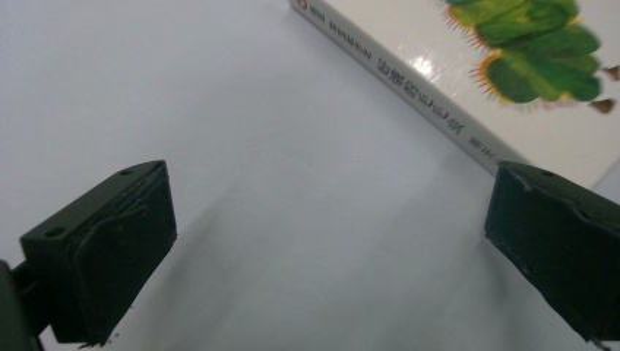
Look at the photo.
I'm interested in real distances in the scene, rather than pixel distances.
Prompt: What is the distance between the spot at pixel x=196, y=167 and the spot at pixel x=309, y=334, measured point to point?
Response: 6.6 cm

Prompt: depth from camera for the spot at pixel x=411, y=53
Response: 10.4 cm

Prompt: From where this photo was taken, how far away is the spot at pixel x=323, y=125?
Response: 11.4 cm

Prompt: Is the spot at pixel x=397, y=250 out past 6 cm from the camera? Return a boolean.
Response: True

